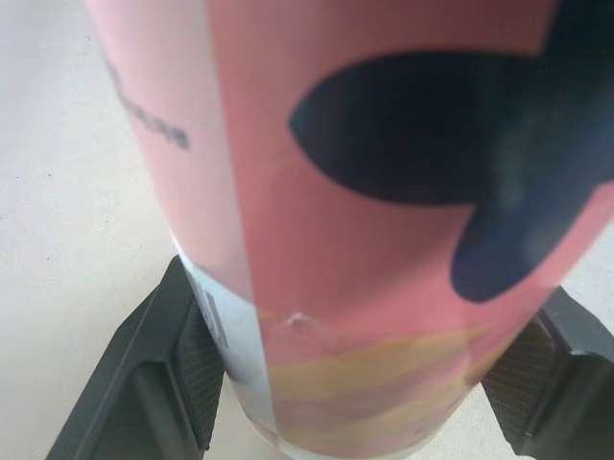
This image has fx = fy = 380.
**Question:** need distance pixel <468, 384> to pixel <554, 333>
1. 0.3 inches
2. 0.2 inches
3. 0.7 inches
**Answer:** 3

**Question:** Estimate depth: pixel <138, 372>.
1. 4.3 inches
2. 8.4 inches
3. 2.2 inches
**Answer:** 3

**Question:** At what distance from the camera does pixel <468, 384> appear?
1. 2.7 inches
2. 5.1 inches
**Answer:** 1

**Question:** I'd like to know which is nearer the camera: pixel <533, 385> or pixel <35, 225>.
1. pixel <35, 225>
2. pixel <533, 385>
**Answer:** 2

